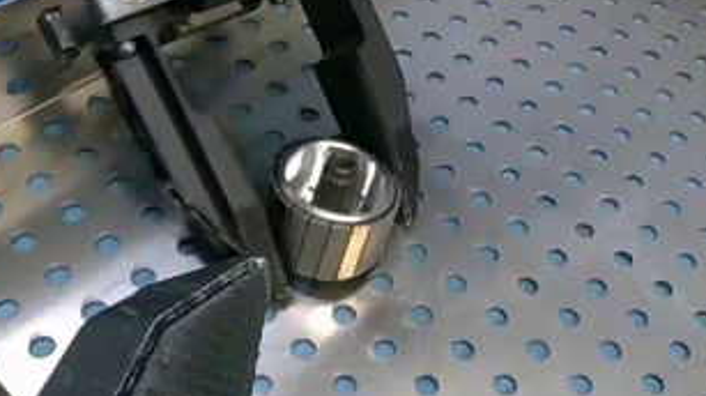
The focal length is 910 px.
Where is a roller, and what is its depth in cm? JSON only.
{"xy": [334, 210], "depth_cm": 23.9}
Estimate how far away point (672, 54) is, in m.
0.350
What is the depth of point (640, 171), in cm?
30.5
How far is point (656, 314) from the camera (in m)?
0.269
